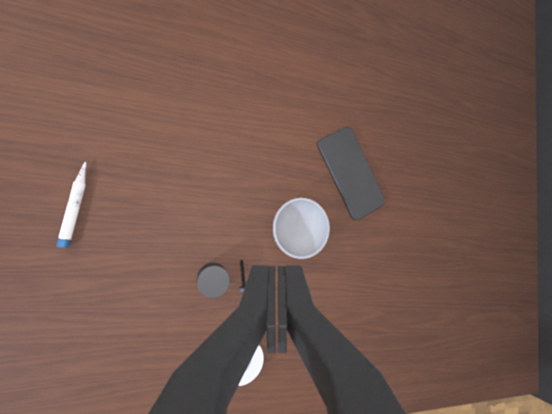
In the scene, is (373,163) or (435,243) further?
(435,243)

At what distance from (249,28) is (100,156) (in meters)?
0.301

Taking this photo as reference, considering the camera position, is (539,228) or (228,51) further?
(539,228)

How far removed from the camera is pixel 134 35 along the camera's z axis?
0.374 m

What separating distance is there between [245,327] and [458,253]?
1.938 feet

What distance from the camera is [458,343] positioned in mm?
514

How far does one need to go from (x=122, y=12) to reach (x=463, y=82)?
64.1cm

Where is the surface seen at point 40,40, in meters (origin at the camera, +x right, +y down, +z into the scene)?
(-0.304, -0.214, 0.341)

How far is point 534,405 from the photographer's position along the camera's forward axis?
146.7 centimetres

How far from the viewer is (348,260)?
454mm

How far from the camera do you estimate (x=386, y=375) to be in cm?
46.3

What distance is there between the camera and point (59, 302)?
0.330m

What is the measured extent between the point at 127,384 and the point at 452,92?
2.491 ft

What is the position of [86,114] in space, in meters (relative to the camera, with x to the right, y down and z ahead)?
(-0.252, -0.123, 0.351)

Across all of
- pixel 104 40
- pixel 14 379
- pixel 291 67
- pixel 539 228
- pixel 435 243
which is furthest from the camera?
pixel 539 228

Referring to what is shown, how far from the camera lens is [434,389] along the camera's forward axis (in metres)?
0.491

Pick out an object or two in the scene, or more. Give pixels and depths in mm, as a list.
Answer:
- phone [351, 172]: 456 mm
- bowl [301, 228]: 427 mm
- marker [72, 210]: 330 mm
- bolt [242, 276]: 390 mm
- cylinder [212, 280]: 355 mm

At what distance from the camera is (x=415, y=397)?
47.7 cm
